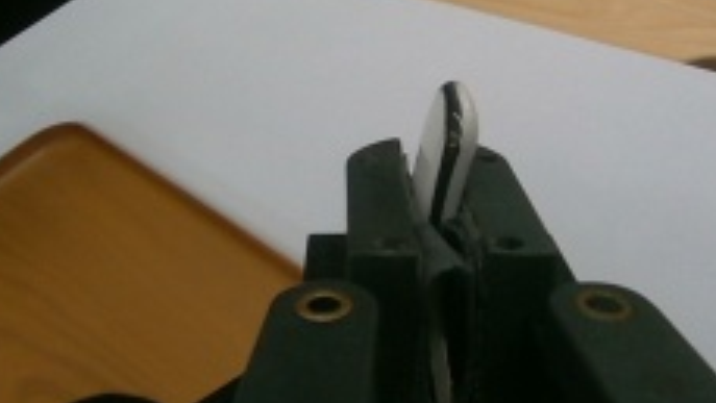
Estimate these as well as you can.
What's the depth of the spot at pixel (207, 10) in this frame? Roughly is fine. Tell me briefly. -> Close to 56 cm.
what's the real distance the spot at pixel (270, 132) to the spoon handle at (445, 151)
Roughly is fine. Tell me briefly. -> I'd say 35 cm.
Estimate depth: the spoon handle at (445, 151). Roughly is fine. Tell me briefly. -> It's 9 cm away.
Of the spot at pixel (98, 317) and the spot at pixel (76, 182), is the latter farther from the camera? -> yes
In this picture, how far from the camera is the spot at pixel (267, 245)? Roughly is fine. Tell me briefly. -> I'd estimate 35 cm.
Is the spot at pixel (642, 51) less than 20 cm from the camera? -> no
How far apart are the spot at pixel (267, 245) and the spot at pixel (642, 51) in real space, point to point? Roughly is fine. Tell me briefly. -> Around 27 cm.
